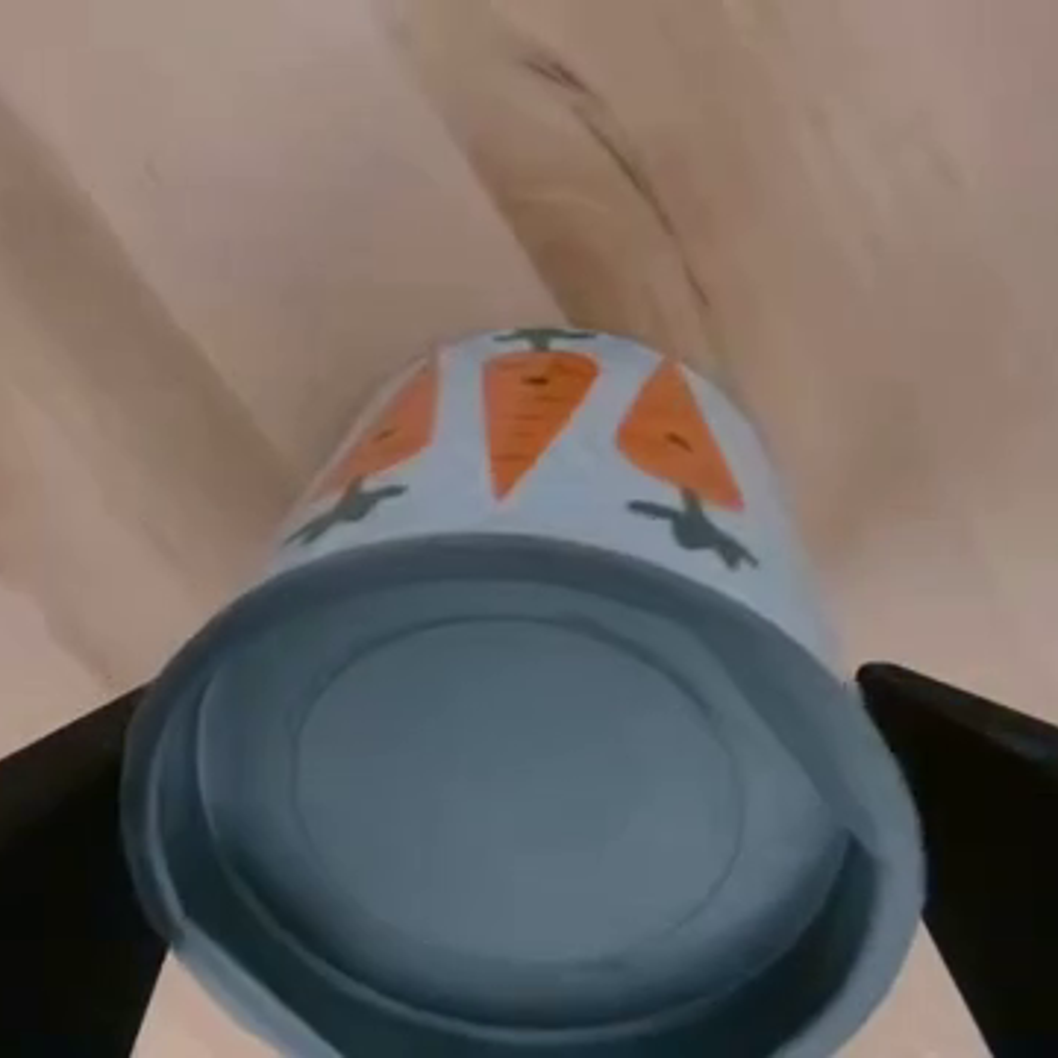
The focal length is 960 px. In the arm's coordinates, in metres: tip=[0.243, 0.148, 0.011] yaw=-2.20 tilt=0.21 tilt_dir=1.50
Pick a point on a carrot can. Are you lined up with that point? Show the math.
Carrot can: at (521, 824)
Where the gripper would land: (552, 698)
Gap right in the image ≈ -0.001 m
Gap up in the image ≈ 0.004 m
Image right, in the arm's axes = (cos(yaw), sin(yaw)) = (cos(-2.20), sin(-2.20)) = (-0.589, -0.808)
Image up, in the arm's axes = (-sin(yaw), cos(yaw)) = (0.808, -0.589)
Move = gap right × image right + gap up × image up = -0.001 × (-0.589, -0.808) + 0.004 × (0.808, -0.589) = (0.004, -0.002) m
New position = tip + move = (0.243, 0.148) + (0.004, -0.002) = (0.247, 0.146) m
Distance to move = √(0.004² + (-0.002)²) = 0.004 m
Lined up (within 0.02 m)? 0.004 < 0.02, so yes
